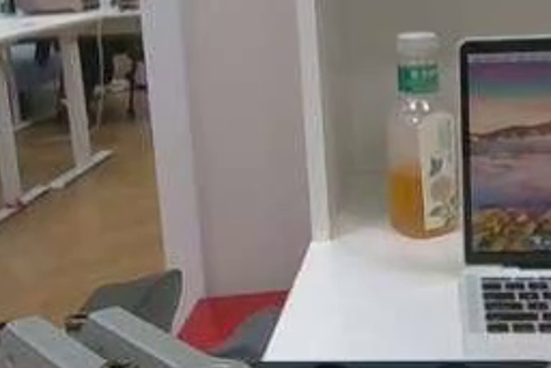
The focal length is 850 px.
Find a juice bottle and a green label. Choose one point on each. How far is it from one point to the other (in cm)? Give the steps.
Juice bottle: pixel (420, 125), depth ~ 82.6 cm
Green label: pixel (416, 76), depth ~ 83.3 cm
Difference across the image ~ 4.8 cm
Depth difference = 83.3 - 82.6 = 0.7 cm
Distance = sqrt(difference across the image**2 + depth difference**2) = sqrt(4.8**2 + 0.7**2) = 4.9 cm
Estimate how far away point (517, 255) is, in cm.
73.6
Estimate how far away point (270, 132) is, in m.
1.106
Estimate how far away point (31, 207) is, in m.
3.496
